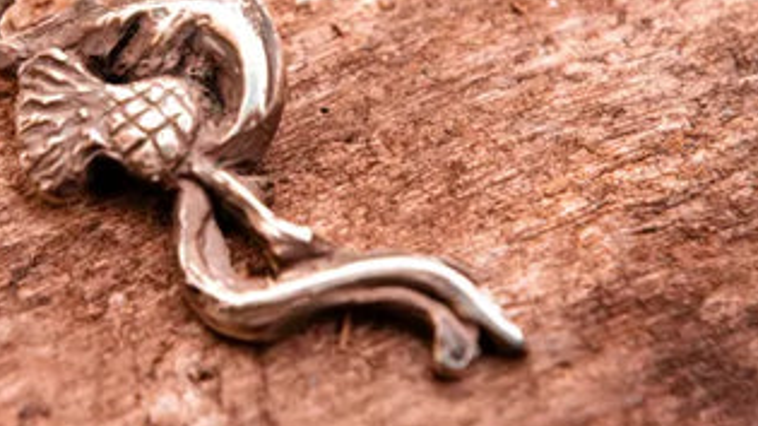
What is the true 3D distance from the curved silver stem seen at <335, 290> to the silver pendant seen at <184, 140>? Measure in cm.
1.1 cm.
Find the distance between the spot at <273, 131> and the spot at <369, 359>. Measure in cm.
1.3 cm.
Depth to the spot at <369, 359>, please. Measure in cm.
12.7 cm.
